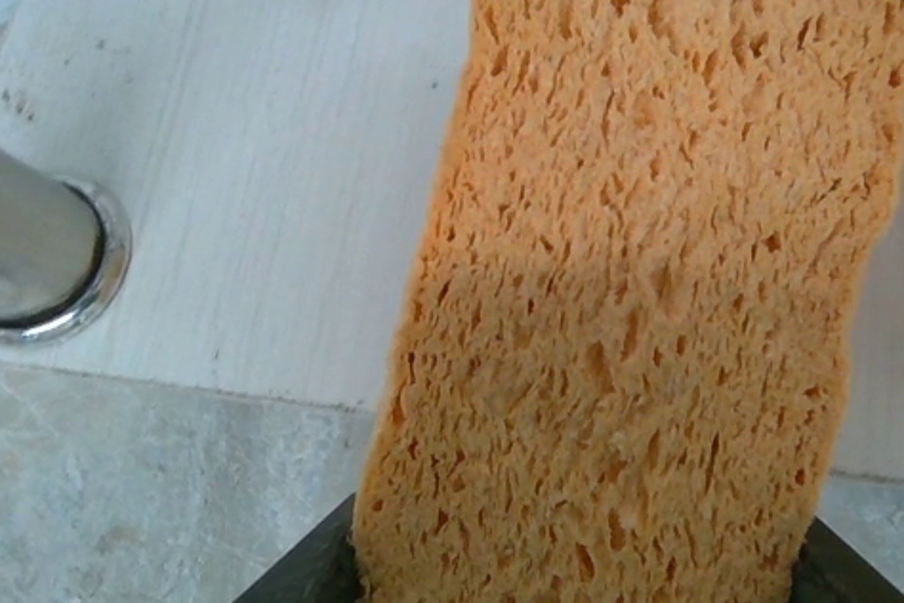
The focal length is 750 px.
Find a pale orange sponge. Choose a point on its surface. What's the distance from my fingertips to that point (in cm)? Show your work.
Where the fingertips would meet: pixel (568, 527), depth ≈ 9.5 cm
Pale orange sponge: pixel (660, 254), depth ≈ 7.2 cm
Ahead = object depth − fingertip depth = 7.2 − 9.5 = -2.3 cm
Right of the fingertips ≈ 0.8 cm
Down from the fingertips ≈ -3.5 cm
Total distance = √(ahead² + right² + down²) = √((-2.3)² + 0.8² + (-3.5)²) = 4.3 cm
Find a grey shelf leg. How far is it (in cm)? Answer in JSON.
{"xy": [12, 245], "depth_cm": 11.0}
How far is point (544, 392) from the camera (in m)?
0.07
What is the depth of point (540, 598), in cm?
7.3
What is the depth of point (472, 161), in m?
0.07
